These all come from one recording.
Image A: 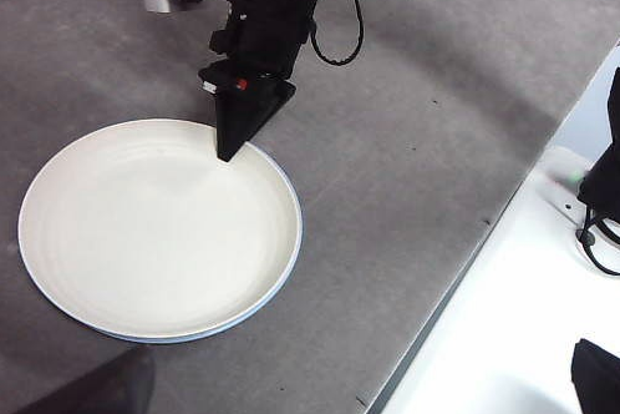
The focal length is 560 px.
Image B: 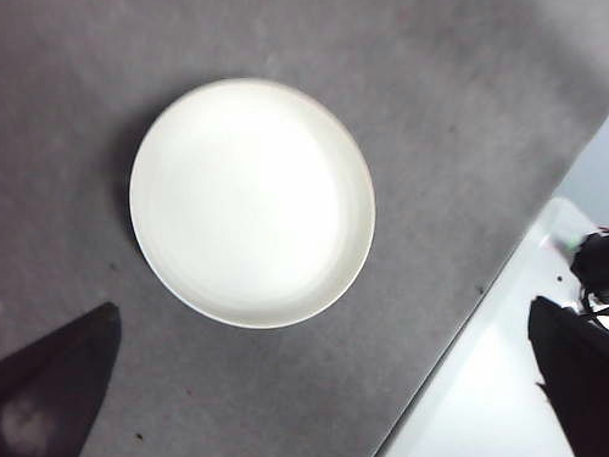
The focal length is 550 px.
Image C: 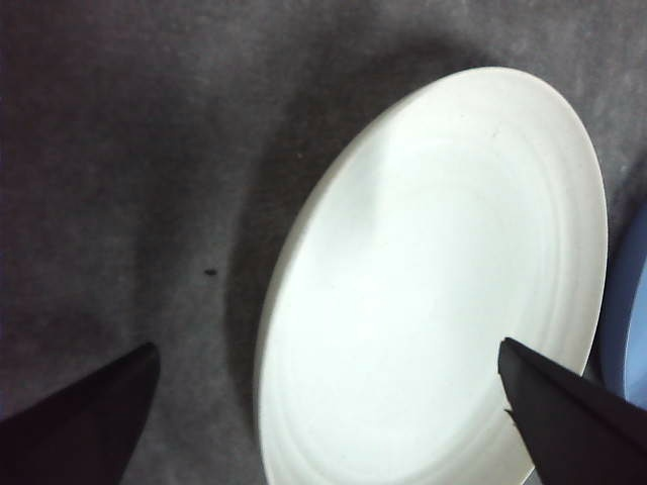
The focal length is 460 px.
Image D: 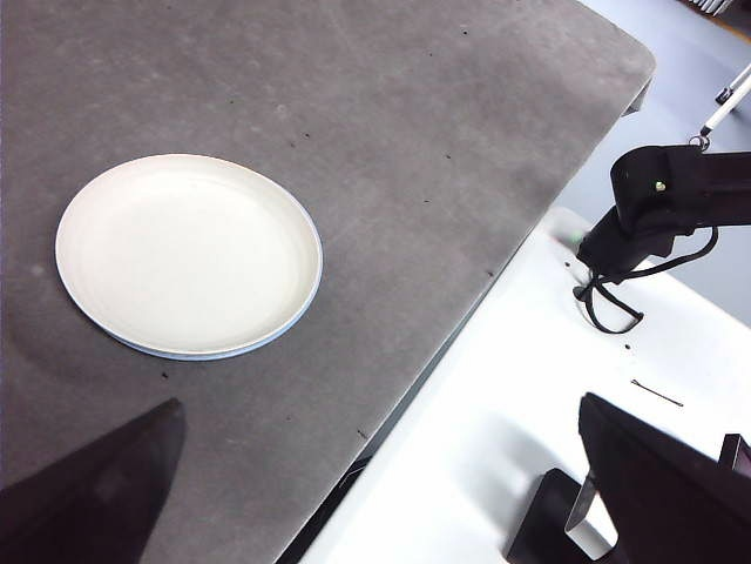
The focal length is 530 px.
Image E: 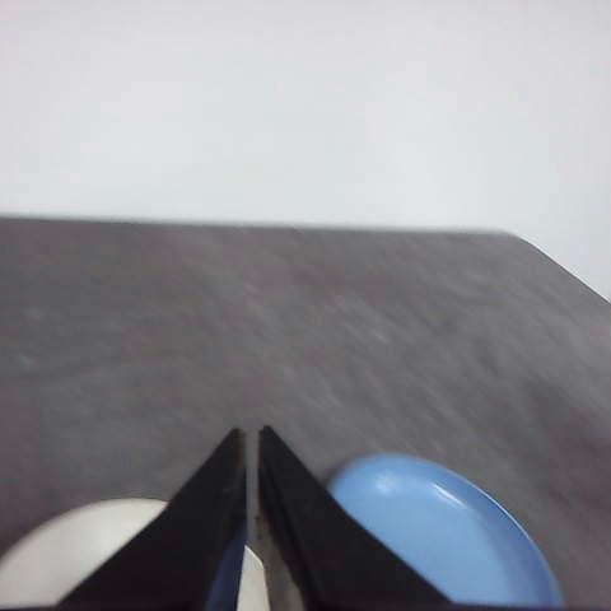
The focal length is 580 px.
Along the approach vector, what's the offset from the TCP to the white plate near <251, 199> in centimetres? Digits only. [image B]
32.9
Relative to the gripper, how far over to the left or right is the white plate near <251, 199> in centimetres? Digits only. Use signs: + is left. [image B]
6.5
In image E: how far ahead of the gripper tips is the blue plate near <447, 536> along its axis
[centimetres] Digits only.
29.6
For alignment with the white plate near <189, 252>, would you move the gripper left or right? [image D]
left
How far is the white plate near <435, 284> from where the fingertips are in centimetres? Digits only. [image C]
9.6
